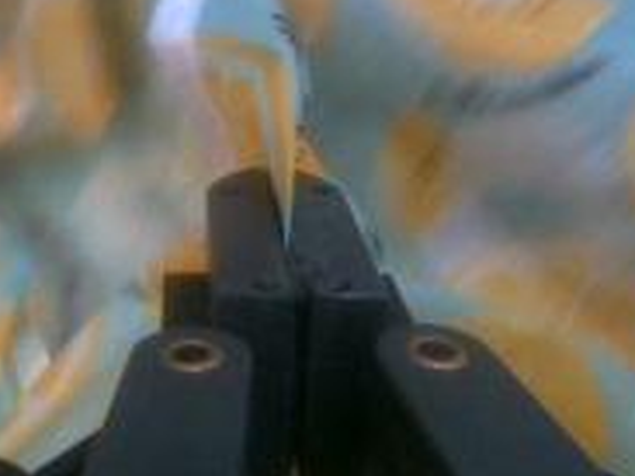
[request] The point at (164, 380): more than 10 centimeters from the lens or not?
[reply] no
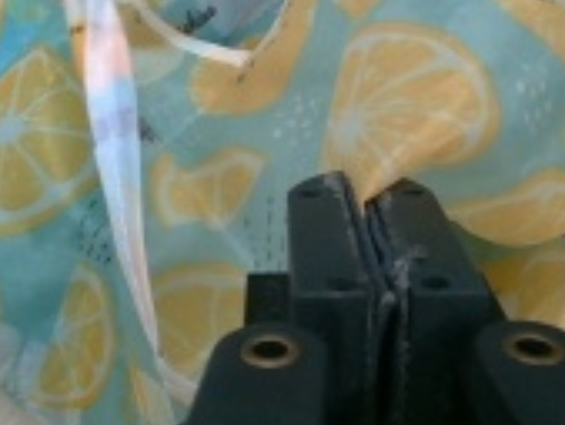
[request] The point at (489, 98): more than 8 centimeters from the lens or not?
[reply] yes
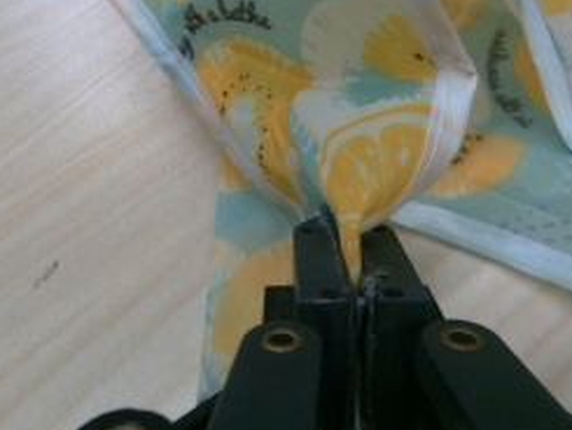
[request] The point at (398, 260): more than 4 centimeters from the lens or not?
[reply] yes
